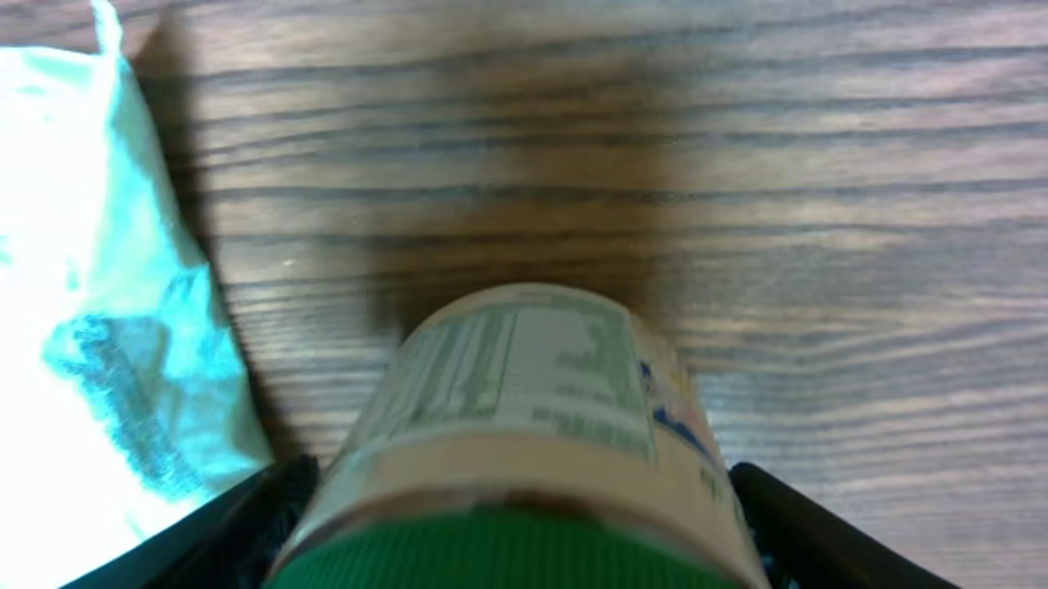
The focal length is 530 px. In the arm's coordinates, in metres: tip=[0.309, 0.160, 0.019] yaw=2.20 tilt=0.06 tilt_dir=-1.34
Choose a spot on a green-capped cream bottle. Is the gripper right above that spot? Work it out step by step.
Green-capped cream bottle: at (524, 427)
Going straight down, the gripper lands at: (525, 401)
Gap right in the picture ≈ 0.003 m
Gap up in the picture ≈ 0.029 m (measured in the arm's xy plane; from this camera angle, the point appears below the landing spot)
Picture right, in the arm's axes = (cos(yaw), sin(yaw)) = (cos(2.20), sin(2.20)) = (-0.589, 0.808)
Picture up, in the arm's axes = (-sin(yaw), cos(yaw)) = (-0.808, -0.589)
Move = gap right × picture right + gap up × picture up = 0.003 × (-0.589, 0.808) + 0.029 × (-0.808, -0.589) = (-0.025, -0.015) m
Target = tip + move = (0.309, 0.160) + (-0.025, -0.015) = (0.284, 0.145) m
Length of the move = √((-0.025)² + (-0.015)²) = 0.029 m
Lined up (within 0.02 m)? 0.029 ≥ 0.02, so no
